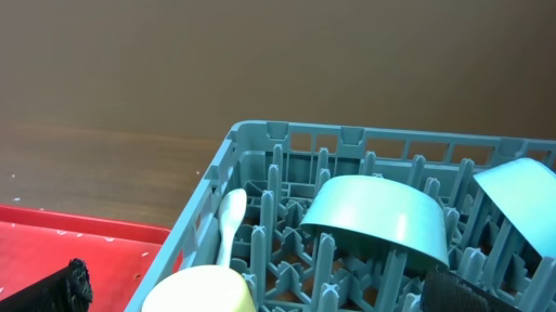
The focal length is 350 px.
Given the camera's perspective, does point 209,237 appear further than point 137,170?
No

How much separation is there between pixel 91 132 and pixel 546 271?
69.5 cm

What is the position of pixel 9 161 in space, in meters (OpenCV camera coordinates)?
(-0.438, 0.010, 0.542)

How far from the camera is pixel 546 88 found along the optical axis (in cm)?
55.9

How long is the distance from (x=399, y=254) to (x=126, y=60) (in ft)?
1.84

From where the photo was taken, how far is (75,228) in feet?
1.28

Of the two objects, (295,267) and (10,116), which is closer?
(295,267)

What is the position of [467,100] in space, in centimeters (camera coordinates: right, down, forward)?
(30.2, -8.9, 58.0)

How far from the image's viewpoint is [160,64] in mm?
611

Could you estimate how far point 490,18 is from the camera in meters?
0.53

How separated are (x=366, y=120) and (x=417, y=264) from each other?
1.176 feet

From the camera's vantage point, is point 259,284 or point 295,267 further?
point 295,267

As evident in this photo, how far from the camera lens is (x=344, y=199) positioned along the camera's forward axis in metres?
0.27

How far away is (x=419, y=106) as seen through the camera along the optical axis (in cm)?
59.2

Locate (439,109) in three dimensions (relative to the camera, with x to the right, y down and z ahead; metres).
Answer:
(0.263, -0.075, 0.591)

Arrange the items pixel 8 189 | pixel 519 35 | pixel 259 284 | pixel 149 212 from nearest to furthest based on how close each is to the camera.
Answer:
pixel 259 284
pixel 149 212
pixel 8 189
pixel 519 35

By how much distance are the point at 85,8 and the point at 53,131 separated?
0.25m

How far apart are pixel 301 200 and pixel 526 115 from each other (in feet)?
1.35

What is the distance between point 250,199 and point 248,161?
0.162 ft

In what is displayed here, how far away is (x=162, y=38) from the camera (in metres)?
0.59

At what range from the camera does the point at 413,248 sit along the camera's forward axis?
0.24 m

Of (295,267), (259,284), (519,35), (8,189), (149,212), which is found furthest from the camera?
(519,35)

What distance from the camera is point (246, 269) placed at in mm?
327
